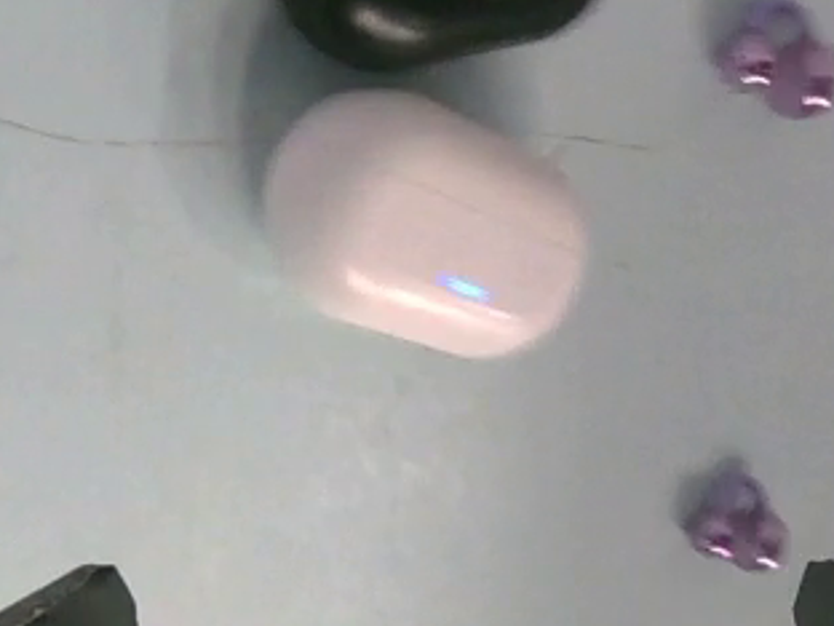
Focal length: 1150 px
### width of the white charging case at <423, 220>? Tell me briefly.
Approximately 38 millimeters.

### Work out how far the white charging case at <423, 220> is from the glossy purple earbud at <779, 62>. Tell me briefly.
Somewhere around 116 millimeters.

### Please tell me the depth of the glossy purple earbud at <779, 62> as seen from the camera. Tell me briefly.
Depth: 257 millimeters.

